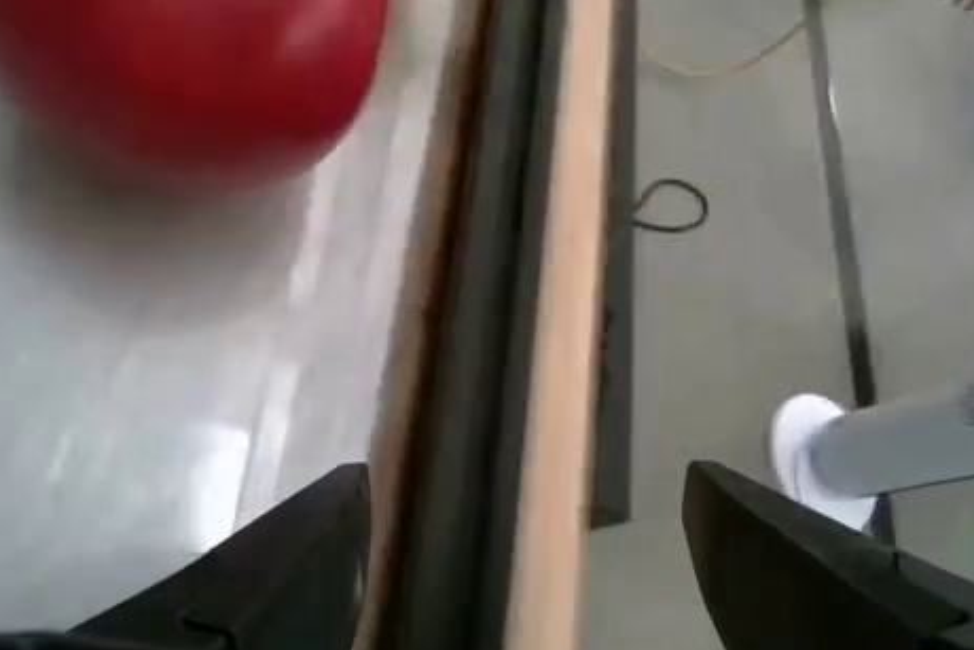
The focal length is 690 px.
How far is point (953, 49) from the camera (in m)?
2.31
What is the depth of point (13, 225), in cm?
12.9
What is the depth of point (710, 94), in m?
1.68
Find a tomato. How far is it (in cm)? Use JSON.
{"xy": [170, 81], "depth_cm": 9.7}
